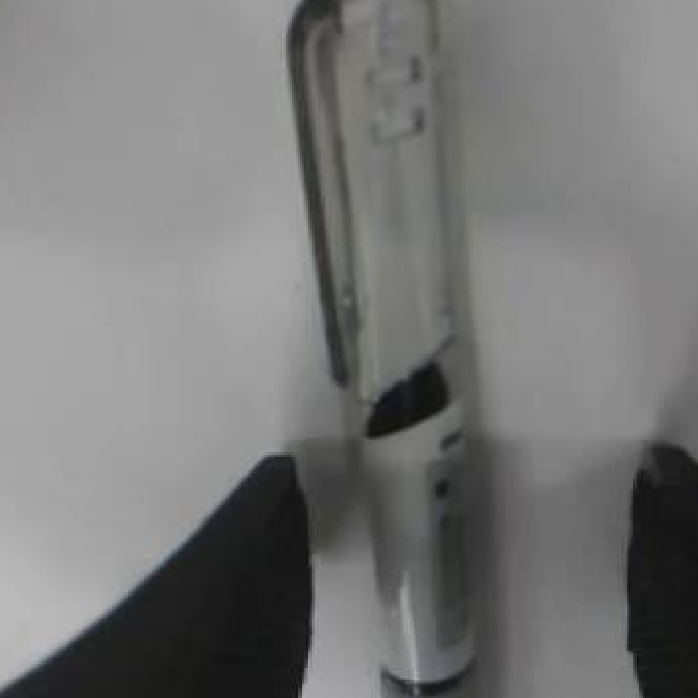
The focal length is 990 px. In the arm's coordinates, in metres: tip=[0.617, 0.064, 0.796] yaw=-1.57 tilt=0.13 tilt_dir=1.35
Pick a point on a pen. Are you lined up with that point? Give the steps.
Pen: pixel (398, 435)
Spot straight below the gripper: (463, 480)
Error right in the picture ≈ -0.006 m
Error up in the picture ≈ 0.011 m
Picture right, in the arm's axes = (cos(yaw), sin(yaw)) = (cos(-1.57), sin(-1.57)) = (0.001, -1.000)
Picture up, in the arm's axes = (-sin(yaw), cos(yaw)) = (1.000, 0.001)
Move = error right * picture right + error up * picture up = -0.006 * (0.001, -1.000) + 0.011 * (1.000, 0.001) = (0.011, 0.006) m
New position = tip + move = (0.617, 0.064) + (0.011, 0.006) = (0.628, 0.070) m
Length of the move = sqrt(0.011^2 + 0.006^2) = 0.013 m
Lined up (within 0.02 m)? 0.013 < 0.02, so yes
